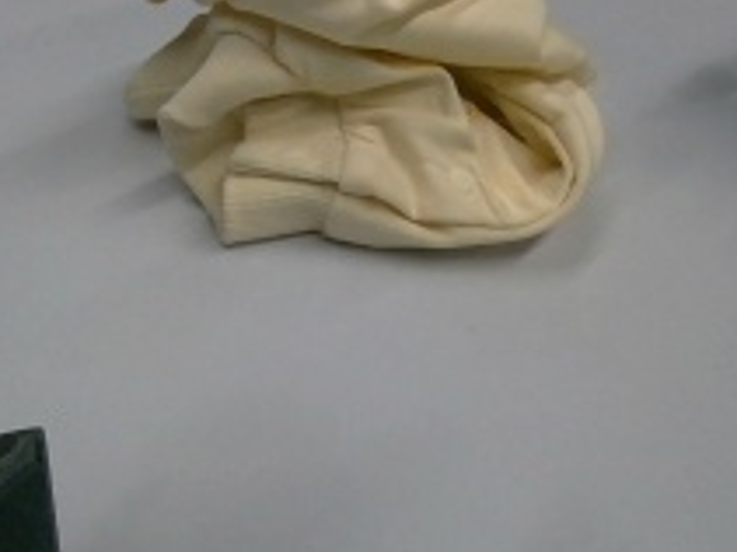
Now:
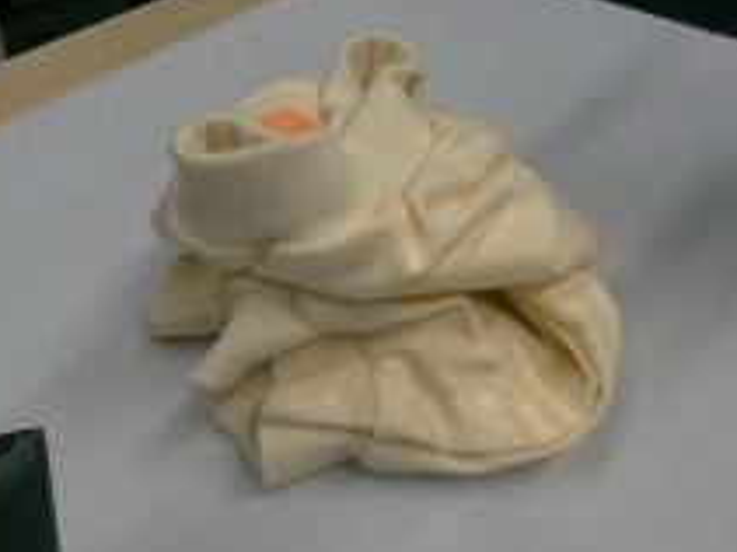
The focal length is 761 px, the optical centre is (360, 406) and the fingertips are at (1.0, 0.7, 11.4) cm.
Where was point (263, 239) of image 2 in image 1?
out of view
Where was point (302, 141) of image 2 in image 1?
out of view
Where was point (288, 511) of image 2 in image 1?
[250, 267]
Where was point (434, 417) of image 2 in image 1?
[404, 181]
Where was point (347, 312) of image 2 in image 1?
[323, 60]
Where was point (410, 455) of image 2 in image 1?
[376, 216]
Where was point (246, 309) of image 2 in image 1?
[222, 49]
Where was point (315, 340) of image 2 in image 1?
[291, 96]
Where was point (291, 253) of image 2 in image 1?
out of view
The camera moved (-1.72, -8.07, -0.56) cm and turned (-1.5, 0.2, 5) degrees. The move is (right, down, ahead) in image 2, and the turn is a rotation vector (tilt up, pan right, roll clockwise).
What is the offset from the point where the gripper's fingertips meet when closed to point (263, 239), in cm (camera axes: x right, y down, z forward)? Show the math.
In image 1: out of view, so can't triangulate
Depth ≈ 21.5 cm
Right of the camera = (x − centre x) × depth ÷ focal length = (263 − 360) × 21.5 ÷ 761 = -2.7 cm
Down from the camera = (y − centre y) × depth ÷ focal length = (239 − 406) × 21.5 ÷ 761 = -4.7 cm
Offset = (right, down, depth) − fingertips = (-2.7, -4.7, 21.5) − (1.0, 0.7, 11.4) = (-3.7, -5.4, 10.1) cm
Is that point where the fingertips would close? no
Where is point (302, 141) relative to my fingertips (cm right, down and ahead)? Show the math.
In image 1: out of view, so can't triangulate
Depth ≈ 20.1 cm
Right of the camera = (x − centre x) × depth ÷ focal length = (302 − 360) × 20.1 ÷ 761 = -1.5 cm
Down from the camera = (y − centre y) × depth ÷ focal length = (141 − 406) × 20.1 ÷ 761 = -7.0 cm
Offset = (right, down, depth) − fingertips = (-1.5, -7.0, 20.1) − (1.0, 0.7, 11.4) = (-2.5, -7.7, 8.7) cm
Is that point where the fingertips would close? no
